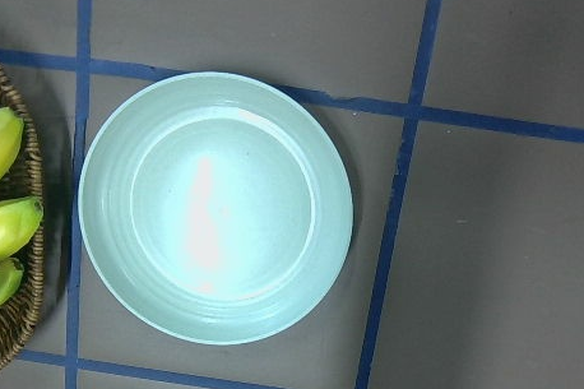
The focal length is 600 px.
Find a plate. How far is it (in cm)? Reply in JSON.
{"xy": [216, 205], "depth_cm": 44.4}
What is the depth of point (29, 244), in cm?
42.8
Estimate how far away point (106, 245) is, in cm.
44.2
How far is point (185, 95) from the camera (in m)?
0.412
